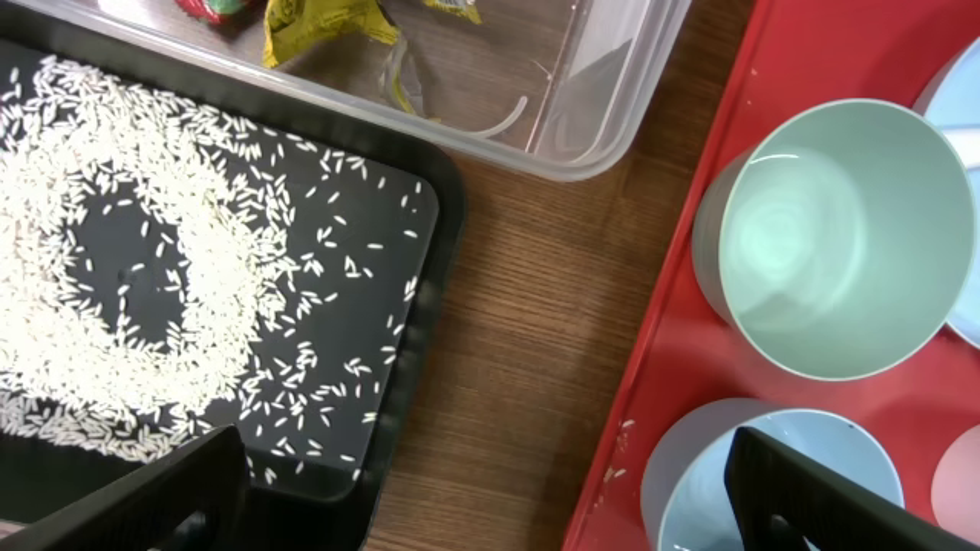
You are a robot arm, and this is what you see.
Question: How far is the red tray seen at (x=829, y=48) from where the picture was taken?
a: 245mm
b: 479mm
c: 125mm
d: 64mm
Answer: a: 245mm

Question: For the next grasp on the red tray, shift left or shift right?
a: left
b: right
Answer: b: right

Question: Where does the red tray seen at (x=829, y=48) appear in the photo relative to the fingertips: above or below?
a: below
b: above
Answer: b: above

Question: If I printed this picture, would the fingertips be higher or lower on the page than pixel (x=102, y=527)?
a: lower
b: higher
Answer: b: higher

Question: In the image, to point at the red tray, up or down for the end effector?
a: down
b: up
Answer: b: up

